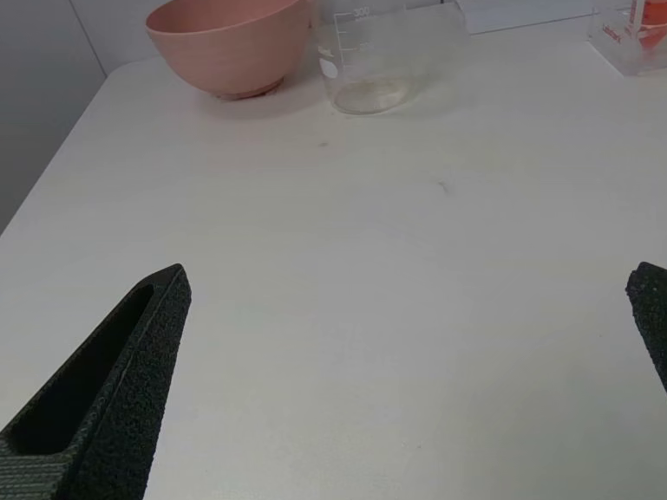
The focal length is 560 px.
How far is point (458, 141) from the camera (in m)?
0.401
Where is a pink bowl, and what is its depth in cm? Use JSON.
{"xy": [229, 35], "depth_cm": 44.5}
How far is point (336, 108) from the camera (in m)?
0.464
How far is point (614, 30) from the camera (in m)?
0.466
